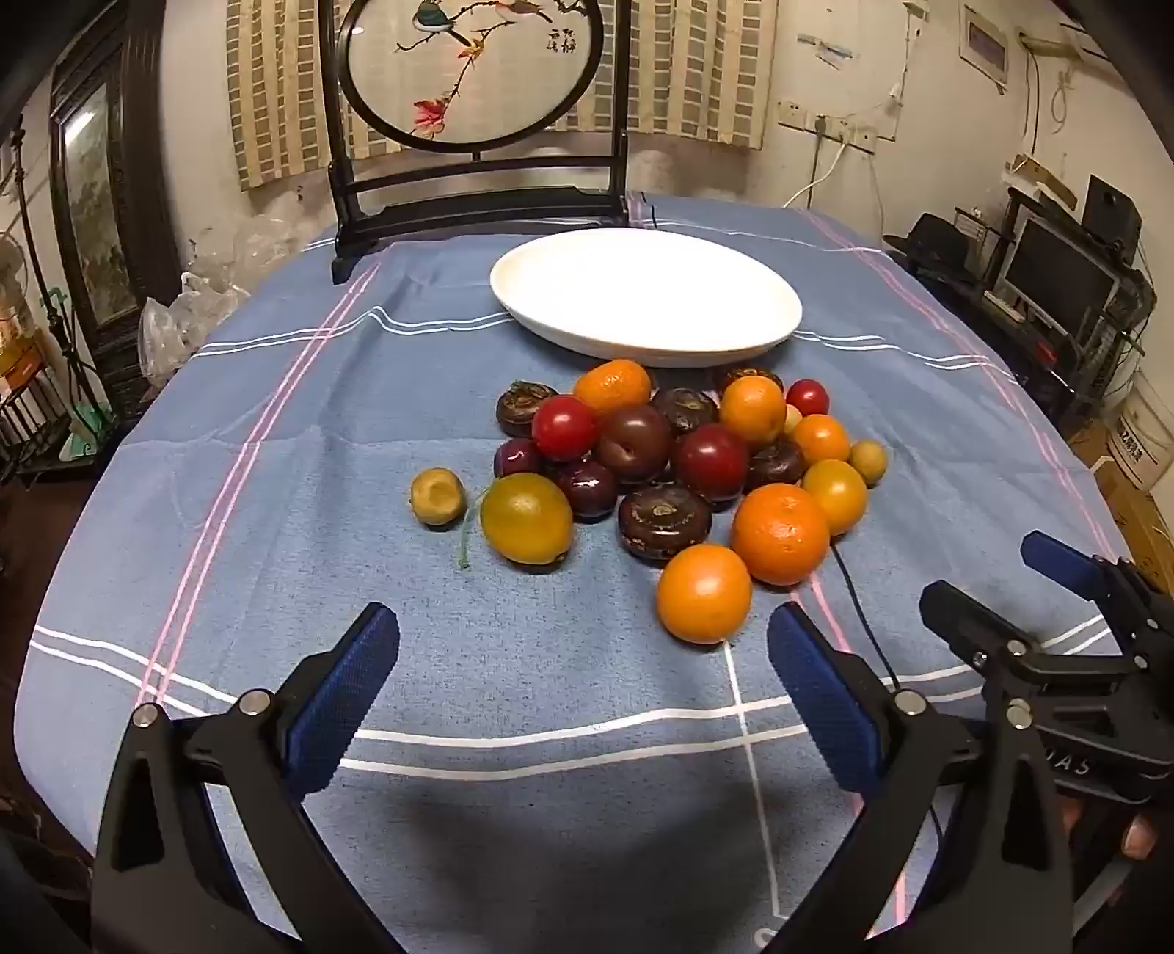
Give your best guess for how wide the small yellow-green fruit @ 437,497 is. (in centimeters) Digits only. 2.7
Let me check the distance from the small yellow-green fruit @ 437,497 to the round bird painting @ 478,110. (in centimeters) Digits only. 47.0
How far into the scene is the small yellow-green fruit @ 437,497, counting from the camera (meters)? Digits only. 0.201
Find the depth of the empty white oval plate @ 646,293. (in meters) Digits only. 0.377
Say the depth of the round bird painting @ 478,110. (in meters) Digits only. 0.376
